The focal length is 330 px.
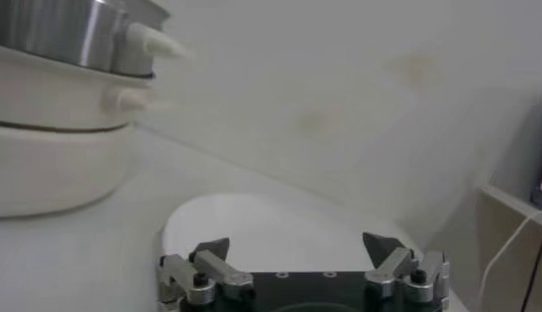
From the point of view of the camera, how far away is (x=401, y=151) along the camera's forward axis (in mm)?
700

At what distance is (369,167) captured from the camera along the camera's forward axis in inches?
27.87

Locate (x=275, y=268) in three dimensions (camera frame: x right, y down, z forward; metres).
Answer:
(0.005, 0.128, 0.374)

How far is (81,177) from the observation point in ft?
1.080

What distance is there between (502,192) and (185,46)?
2.319 feet

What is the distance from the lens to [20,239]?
288mm

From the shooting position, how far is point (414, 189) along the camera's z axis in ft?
2.351

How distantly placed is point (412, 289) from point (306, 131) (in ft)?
1.838

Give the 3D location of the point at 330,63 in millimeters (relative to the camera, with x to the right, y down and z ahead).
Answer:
(119, -185, 665)

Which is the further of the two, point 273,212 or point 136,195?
point 273,212

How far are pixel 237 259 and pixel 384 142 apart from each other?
1.494ft

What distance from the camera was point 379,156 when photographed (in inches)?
27.64

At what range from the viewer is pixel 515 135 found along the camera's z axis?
0.687 m

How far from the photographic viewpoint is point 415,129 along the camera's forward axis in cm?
68.9

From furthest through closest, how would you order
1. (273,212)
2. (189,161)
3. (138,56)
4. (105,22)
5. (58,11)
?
(189,161) > (273,212) > (138,56) > (105,22) > (58,11)

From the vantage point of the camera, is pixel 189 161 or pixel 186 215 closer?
pixel 186 215

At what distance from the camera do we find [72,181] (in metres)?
0.322

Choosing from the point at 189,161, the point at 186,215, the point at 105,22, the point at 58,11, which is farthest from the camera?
the point at 189,161

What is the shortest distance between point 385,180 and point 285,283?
1.990 feet

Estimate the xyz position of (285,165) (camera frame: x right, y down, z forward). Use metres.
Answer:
(0.031, 0.020, 0.710)

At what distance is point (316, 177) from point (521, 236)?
396mm

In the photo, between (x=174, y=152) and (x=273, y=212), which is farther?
(x=174, y=152)

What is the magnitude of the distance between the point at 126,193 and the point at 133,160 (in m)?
0.119
